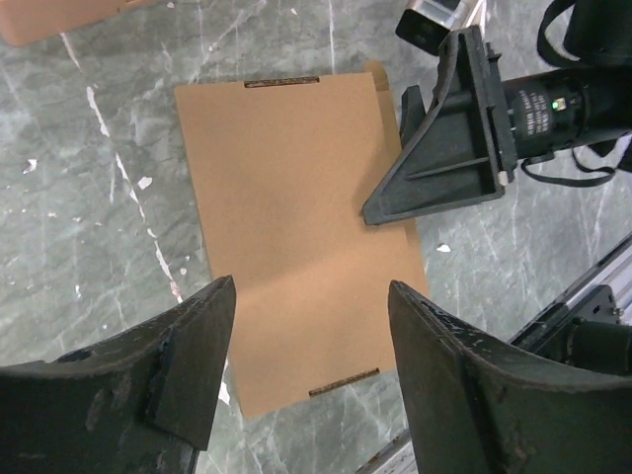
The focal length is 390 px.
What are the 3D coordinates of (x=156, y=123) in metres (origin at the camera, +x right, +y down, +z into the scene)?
(-0.101, -0.074, 0.245)

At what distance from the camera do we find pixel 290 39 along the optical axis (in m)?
0.295

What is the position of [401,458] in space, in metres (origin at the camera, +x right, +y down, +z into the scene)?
(0.071, 0.180, 0.315)

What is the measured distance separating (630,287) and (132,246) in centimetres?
60.1

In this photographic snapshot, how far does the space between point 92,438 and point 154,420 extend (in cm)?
2.0

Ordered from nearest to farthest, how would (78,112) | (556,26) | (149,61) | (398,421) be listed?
(78,112), (149,61), (398,421), (556,26)

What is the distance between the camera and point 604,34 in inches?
8.88

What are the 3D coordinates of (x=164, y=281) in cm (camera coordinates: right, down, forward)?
(-9.4, 2.6, 24.0)

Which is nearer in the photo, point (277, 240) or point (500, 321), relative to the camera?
point (277, 240)

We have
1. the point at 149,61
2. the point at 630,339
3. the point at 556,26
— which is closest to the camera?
the point at 149,61

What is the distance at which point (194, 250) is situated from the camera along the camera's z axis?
25.0 centimetres

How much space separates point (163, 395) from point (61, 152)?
195 mm

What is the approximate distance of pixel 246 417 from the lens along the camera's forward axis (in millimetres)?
230

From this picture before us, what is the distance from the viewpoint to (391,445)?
12.31 inches

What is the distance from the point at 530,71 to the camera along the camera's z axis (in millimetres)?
442

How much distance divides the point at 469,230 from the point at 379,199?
0.568 feet

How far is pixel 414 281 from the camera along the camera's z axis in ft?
0.893

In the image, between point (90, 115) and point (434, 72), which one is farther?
point (434, 72)

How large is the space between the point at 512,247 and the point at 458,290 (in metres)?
0.092

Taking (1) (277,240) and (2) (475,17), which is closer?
(1) (277,240)

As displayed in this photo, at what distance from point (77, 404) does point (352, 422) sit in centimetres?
27.4

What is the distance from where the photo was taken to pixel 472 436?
0.254ft

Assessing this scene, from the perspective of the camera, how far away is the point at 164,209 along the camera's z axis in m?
0.244
